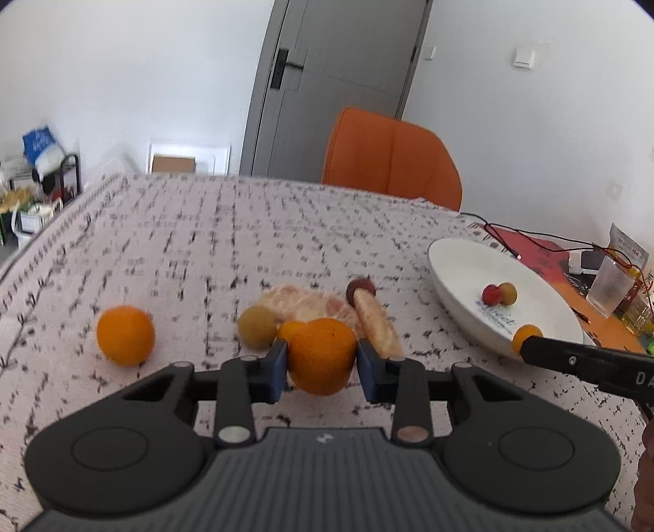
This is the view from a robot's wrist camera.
[request] I'm trying to figure out the layout here. Is the white plate at (464, 267) on the left or the right of the small orange fruit at (126, 331) in the photo?
1. left
2. right
[reply] 2
[request] Which direction, right or left, would a robot push the small orange fruit at (126, 331) to get it to the yellow-green fruit at (257, 324)?
1. left
2. right
[reply] 2
[request] Picture the camera frozen in place: which way must the small dark red fruit at (491, 296) move to reach the horizontal centre of the image?
1. right
2. left
[reply] 2
